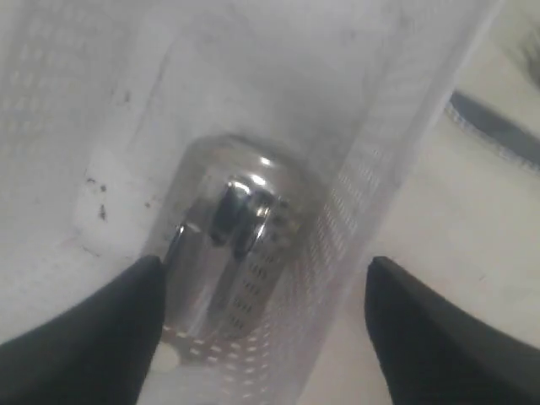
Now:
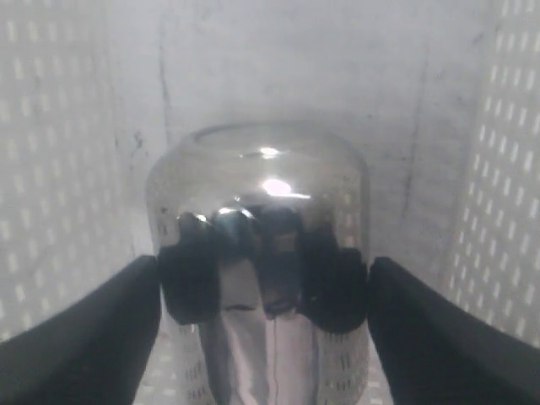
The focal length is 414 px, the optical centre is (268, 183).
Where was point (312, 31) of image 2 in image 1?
[293, 94]
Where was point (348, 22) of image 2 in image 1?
[316, 97]
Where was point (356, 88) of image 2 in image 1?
[306, 138]
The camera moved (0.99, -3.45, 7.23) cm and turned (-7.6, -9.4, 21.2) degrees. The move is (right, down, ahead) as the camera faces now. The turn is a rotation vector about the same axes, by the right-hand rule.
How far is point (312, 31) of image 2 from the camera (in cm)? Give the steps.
In image 1: (293, 94)
Lens distortion: small
Corrected for the turn = (293, 94) rotated by (7.6, 9.4, -21.2) degrees = (317, 17)
Parallax in y = 17 - 31 = -14 px
Pixels from centre = 17 - 183 = -166 px
Depth = (focal length × move down - pixels from centre × move ahead) / parallax = (414 × (-3.45) - (-166) × 7.23) / (-14) = (-1428.3 - (-1200.18)) / (-14) = -228.12 / (-14) = 16.3 cm
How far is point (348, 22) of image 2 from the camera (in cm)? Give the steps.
In image 1: (316, 97)
Lens distortion: small
Corrected for the turn = (316, 97) rotated by (7.6, 9.4, -21.2) degrees = (341, 10)
Parallax in y = 10 - 22 = -12 px
Pixels from centre = 10 - 183 = -173 px
Depth = (focal length × move down - pixels from centre × move ahead) / parallax = (414 × (-3.45) - (-173) × 7.23) / (-12) = (-1428.3 - (-1250.79)) / (-12) = -177.51 / (-12) = 14.8 cm
